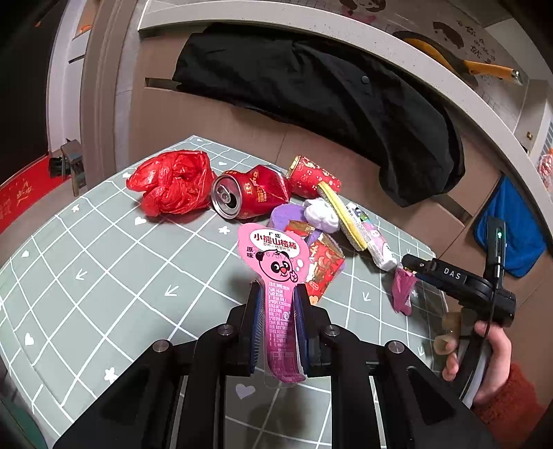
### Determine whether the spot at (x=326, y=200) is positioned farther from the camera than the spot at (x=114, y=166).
No.

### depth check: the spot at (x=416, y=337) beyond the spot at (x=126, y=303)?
Yes.

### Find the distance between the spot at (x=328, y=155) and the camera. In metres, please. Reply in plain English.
The distance from the camera to the spot at (x=328, y=155) is 0.375 m.

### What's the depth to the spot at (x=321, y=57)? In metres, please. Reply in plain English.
Along the camera's viewing axis, the spot at (x=321, y=57) is 0.258 m out.

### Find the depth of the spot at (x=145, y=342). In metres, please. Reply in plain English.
Along the camera's viewing axis, the spot at (x=145, y=342) is 0.129 m out.

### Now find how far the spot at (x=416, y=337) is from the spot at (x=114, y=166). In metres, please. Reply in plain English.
The estimated distance from the spot at (x=416, y=337) to the spot at (x=114, y=166) is 0.843 m.

